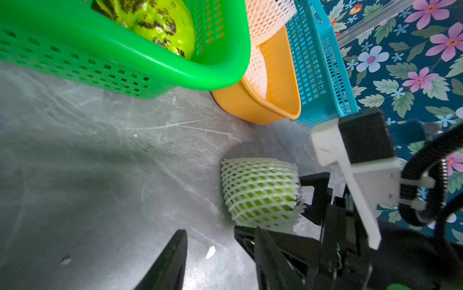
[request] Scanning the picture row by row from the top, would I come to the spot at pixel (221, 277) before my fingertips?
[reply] No.
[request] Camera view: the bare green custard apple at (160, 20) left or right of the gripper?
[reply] Left.
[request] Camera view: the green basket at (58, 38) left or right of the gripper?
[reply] Left.
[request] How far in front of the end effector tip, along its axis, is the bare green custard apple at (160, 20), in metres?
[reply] 0.070 metres.
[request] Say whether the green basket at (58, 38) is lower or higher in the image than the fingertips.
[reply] Higher.
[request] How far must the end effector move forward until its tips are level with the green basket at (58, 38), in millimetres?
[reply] 9 millimetres.
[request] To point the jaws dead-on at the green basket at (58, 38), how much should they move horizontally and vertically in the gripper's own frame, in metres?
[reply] Left: 0.062 metres / up: 0.094 metres.
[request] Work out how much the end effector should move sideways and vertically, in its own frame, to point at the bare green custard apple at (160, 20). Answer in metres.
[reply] Left: 0.043 metres / up: 0.109 metres.
